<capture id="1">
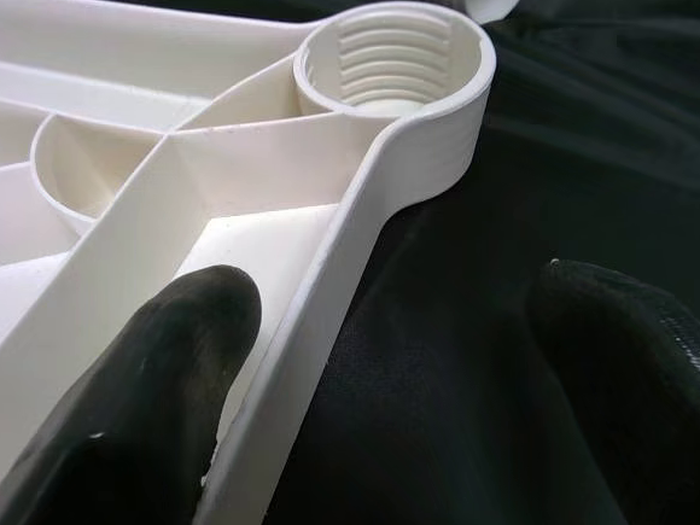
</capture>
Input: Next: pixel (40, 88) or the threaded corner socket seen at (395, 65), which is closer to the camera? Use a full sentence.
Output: Of pixel (40, 88) and the threaded corner socket seen at (395, 65), the shallower in depth is the threaded corner socket seen at (395, 65).
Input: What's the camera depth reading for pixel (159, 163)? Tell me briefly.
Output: Looking through the camera, pixel (159, 163) is about 5.0 inches away.
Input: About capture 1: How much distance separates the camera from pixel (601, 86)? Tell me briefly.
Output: Along the camera's viewing axis, pixel (601, 86) is 6.8 inches out.
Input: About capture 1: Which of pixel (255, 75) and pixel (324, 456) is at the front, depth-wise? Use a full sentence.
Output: Measured from the camera, the closer of pixel (255, 75) and pixel (324, 456) is pixel (324, 456).
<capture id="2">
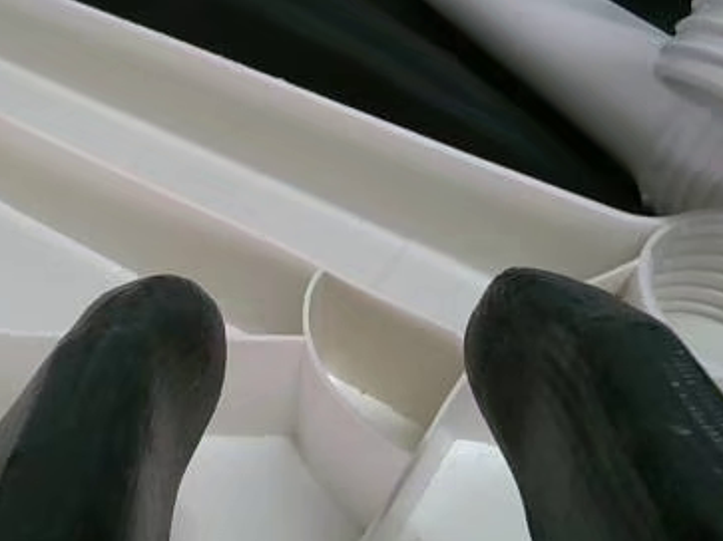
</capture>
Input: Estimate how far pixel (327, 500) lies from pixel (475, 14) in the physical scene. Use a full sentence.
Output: A string stretched from pixel (475, 14) to pixel (327, 500) would measure 7.3 inches.
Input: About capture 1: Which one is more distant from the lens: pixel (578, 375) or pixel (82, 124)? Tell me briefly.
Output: For pixel (578, 375) versus pixel (82, 124), the deeper object is pixel (82, 124).
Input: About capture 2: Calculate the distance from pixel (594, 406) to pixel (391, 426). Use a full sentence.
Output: The vector from pixel (594, 406) to pixel (391, 426) has a length of 3.9 inches.
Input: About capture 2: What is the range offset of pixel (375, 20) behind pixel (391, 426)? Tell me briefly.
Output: Depth-wise, pixel (375, 20) exceeds pixel (391, 426) by 5.3 inches.
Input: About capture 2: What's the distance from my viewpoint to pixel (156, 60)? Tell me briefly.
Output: Looking through the camera, pixel (156, 60) is about 8.8 inches away.
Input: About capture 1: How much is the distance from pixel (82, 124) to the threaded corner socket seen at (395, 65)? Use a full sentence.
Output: The real-world distance between pixel (82, 124) and the threaded corner socket seen at (395, 65) is approximately 3.8 inches.
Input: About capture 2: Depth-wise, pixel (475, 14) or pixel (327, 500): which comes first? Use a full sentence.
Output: Comparing how far pixel (475, 14) and pixel (327, 500) are from the camera, the nearer is pixel (327, 500).
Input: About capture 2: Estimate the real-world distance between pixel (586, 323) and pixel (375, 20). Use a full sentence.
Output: Pixel (375, 20) lies at a distance from pixel (586, 323) of about 9.6 inches.
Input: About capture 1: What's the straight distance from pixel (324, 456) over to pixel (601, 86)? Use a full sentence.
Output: Taking depth into account, pixel (324, 456) and pixel (601, 86) are 6.2 inches apart.
